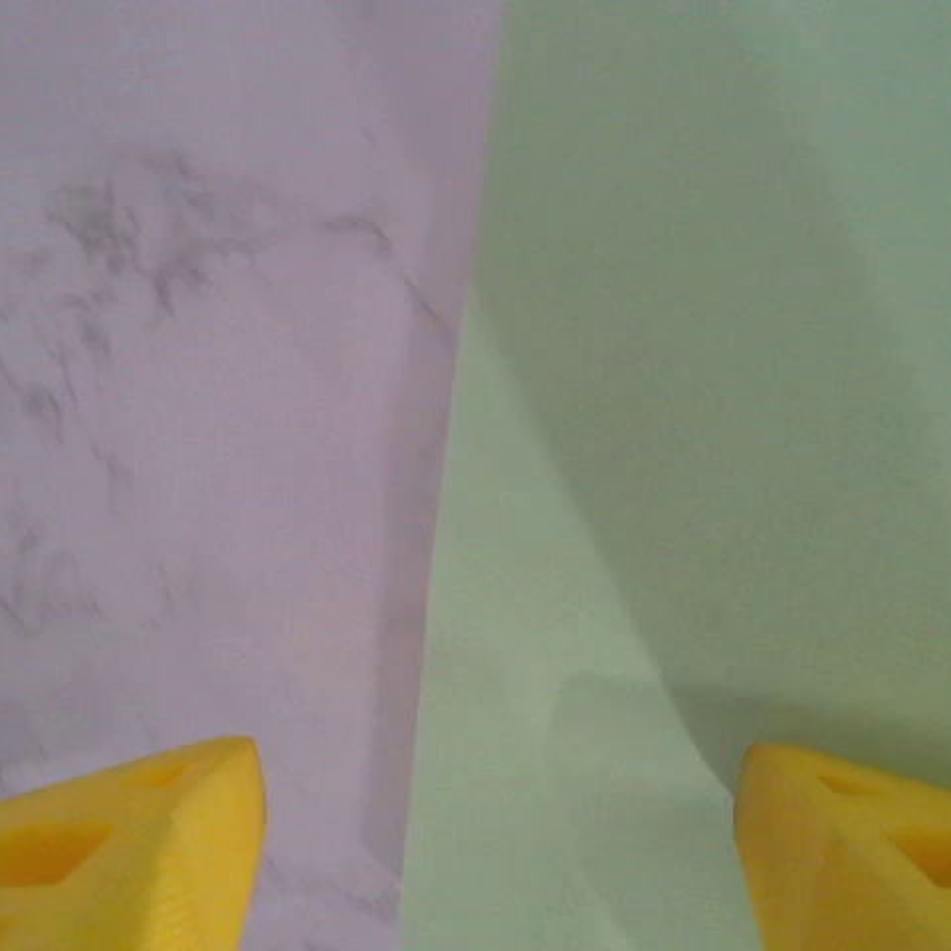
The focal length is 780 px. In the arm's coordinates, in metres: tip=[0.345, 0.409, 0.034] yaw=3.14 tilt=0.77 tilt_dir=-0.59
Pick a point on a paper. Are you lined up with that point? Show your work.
Paper: at (757, 397)
Spot straight below the gripper: (598, 734)
Gap right in the picture ≈ 0.023 m
Gap up in the picture ≈ 0.046 m
Picture right, in the arm's axes = (cos(yaw), sin(yaw)) = (cos(3.14), sin(3.14)) = (-1.000, 0.002)
Picture up, in the arm's axes = (-sin(yaw), cos(yaw)) = (-0.002, -1.000)
Move = gap right × picture right + gap up × picture up = 0.023 × (-1.000, 0.002) + 0.046 × (-0.002, -1.000) = (-0.023, -0.046) m
Goal = tip + move = (0.345, 0.409) + (-0.023, -0.046) = (0.322, 0.363) m
Distance to move = √((-0.023)² + (-0.046)²) = 0.051 m
Lined up (within 0.02 m)? 0.051 ≥ 0.02, so no
